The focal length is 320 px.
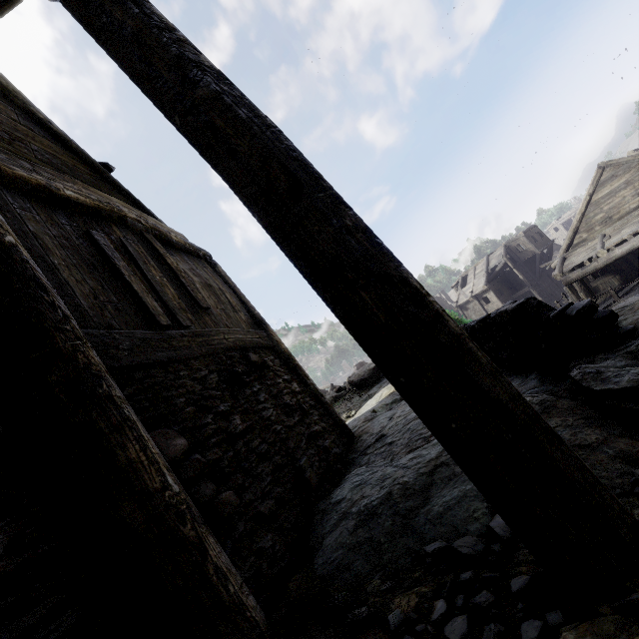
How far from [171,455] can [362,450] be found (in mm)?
3754

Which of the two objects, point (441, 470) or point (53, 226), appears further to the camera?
point (53, 226)

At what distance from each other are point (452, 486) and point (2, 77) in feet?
24.3

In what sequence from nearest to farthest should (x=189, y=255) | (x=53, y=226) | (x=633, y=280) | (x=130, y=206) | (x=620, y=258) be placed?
(x=53, y=226) → (x=130, y=206) → (x=189, y=255) → (x=620, y=258) → (x=633, y=280)

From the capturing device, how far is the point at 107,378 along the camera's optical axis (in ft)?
7.34

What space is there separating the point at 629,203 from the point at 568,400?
841 inches

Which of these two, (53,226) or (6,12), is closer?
(6,12)

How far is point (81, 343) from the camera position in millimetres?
2236

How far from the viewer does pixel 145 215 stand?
19.7 feet

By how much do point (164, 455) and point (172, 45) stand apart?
2.70m

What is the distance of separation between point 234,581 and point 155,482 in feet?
2.54

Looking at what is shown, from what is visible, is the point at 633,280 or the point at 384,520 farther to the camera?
the point at 633,280

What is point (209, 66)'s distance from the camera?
1.80 m

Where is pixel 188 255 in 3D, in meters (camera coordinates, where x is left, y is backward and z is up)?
(2.63, -6.40, 1.29)

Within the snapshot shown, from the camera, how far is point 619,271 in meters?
17.9

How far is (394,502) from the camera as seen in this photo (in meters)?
2.74

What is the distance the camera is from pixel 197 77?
1.71 m

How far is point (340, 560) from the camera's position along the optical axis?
2541 mm

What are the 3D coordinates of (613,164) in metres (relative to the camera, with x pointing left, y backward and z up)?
(-15.44, -16.78, 8.15)

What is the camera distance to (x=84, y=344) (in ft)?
7.43

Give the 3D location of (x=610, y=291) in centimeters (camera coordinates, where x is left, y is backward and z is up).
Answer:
(-1526, -1675, 149)

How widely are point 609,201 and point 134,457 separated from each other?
2416 cm

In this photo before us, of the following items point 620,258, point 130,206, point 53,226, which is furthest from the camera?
point 620,258
